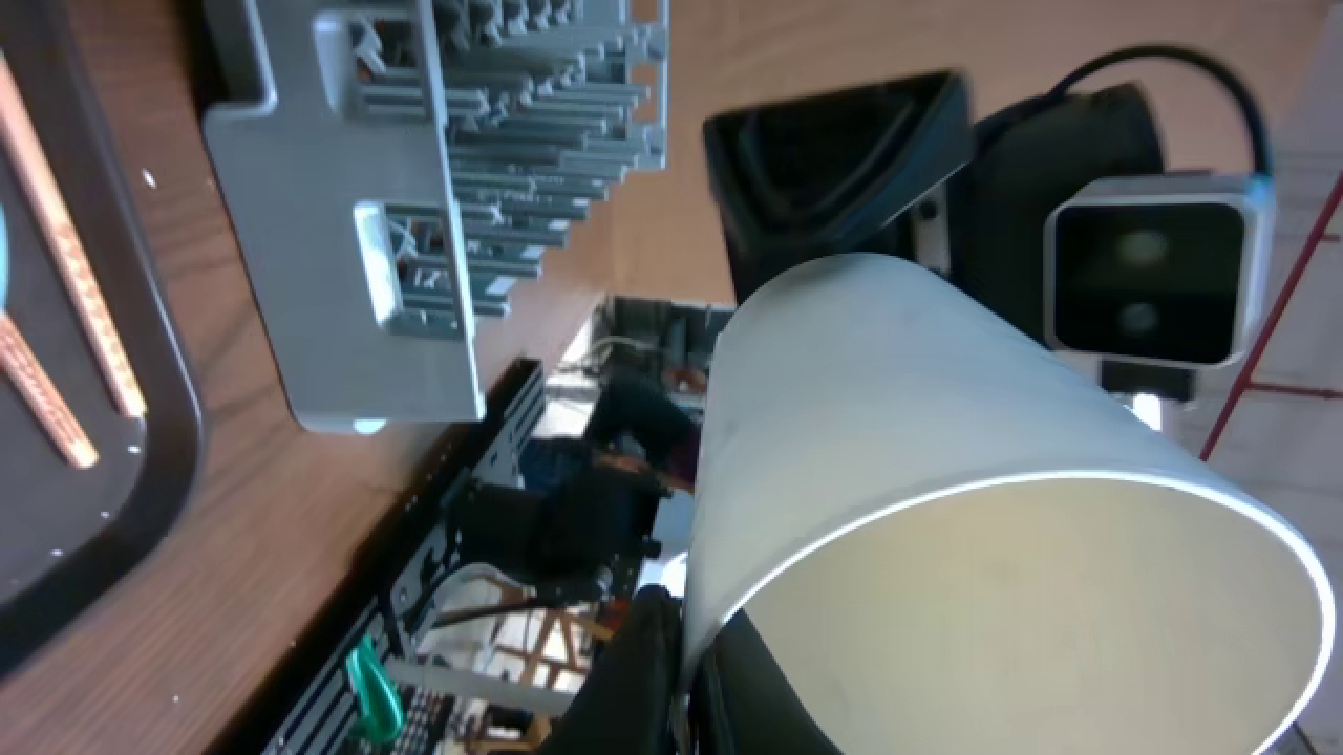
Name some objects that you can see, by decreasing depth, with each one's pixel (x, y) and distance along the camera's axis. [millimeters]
gray metal dish rack: [389, 173]; 275 mm
black tray: [68, 535]; 236 mm
wooden chopstick: [97, 336]; 233 mm
wooden chopstick: [19, 363]; 211 mm

